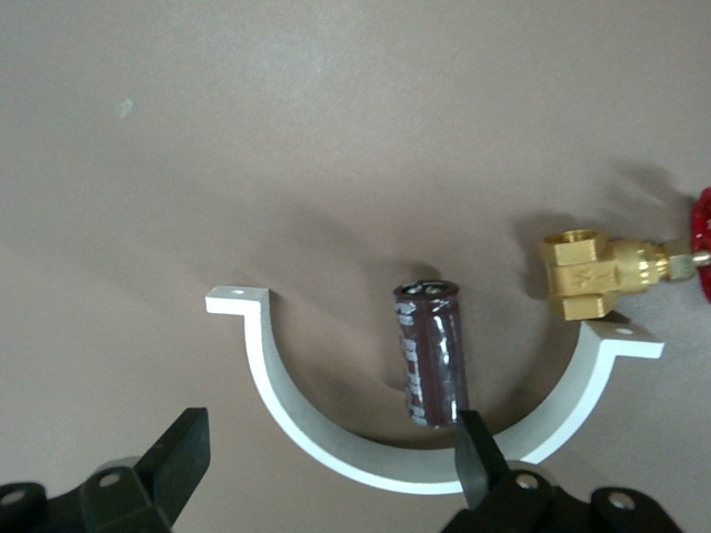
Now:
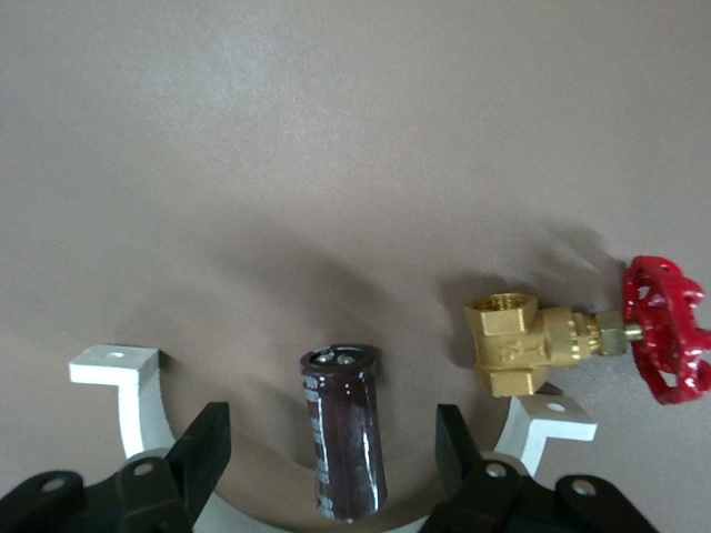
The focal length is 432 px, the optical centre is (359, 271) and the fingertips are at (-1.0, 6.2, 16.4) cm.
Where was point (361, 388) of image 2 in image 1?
[447, 314]
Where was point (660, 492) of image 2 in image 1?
out of view
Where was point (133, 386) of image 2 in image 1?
[257, 315]
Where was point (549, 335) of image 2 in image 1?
[619, 263]
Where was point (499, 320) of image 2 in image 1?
[572, 251]
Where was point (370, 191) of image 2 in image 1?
[450, 142]
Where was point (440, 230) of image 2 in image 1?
[514, 175]
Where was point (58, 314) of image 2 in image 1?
[187, 261]
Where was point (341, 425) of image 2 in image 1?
[432, 345]
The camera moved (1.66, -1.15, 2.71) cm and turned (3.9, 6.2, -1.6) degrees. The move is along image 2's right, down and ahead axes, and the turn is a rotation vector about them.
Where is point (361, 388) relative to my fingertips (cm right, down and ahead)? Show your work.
Same point in image 1: (447, 314)
Lens distortion: small
With the camera's turn undone = (447, 314) rotated by (-3.9, -6.2, 1.6) degrees = (398, 345)
Parallax in y = 345 - 388 = -43 px
Pixels from centre = 345 - 271 = 74 px
Depth = (focal length · move down - pixels from centre · move ahead) / parallax = (432 · (-1.15) - 74 · 2.71) / (-43) = (-496.8 - 200.54) / (-43) = -697.34 / (-43) = 16.2 cm
Right of the camera = (x - centre x) · depth / focal length = (361 - 359) · 16.2 / 432 = 0.1 cm
Down from the camera = (y - centre y) · depth / focal length = (388 - 271) · 16.2 / 432 = 4.4 cm
Offset = (right, down, depth) - fingertips = (0.1, 4.4, 16.2) - (-1.0, 6.2, 16.4) = (1.1, -1.8, -0.2) cm
Would the fingertips close on that exact spot? no
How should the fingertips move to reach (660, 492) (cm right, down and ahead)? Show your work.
Same point in image 1: out of view, so can't triangulate
Depth by eye ≈ 19.0 cm
Right of the camera ≈ 13.4 cm
Down from the camera ≈ 9.8 cm
Offset = (right, down, depth) - fingertips = (13.4, 9.8, 19.0) - (-1.0, 6.2, 16.4) = (14.4, 3.6, 2.6) cm
Would the fingertips close on that exact spot? no
